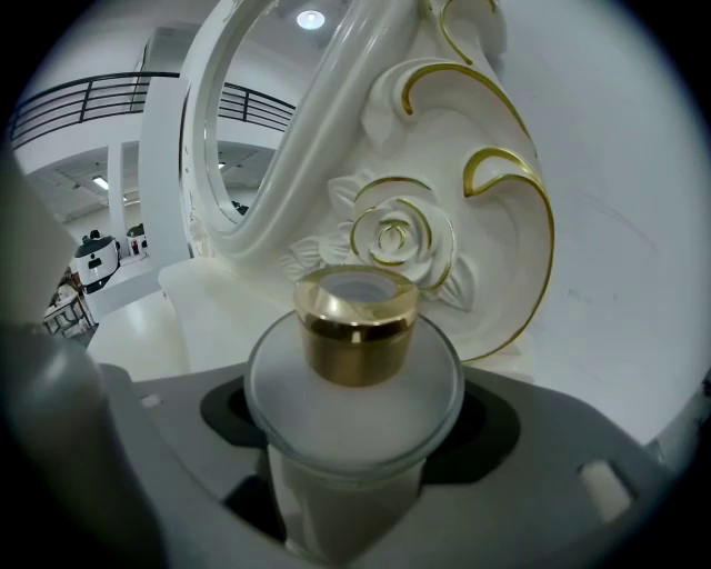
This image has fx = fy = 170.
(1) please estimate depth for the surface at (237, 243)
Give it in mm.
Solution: 192 mm, roughly.
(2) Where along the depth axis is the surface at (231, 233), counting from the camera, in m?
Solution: Approximately 0.198 m.
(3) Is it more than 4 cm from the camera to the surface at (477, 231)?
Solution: Yes.
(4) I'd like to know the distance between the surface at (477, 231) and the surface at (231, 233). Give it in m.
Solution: Close to 0.270 m.
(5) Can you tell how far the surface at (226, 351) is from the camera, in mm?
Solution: About 138 mm.
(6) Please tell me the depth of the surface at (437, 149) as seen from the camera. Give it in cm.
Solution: Approximately 7.4 cm.
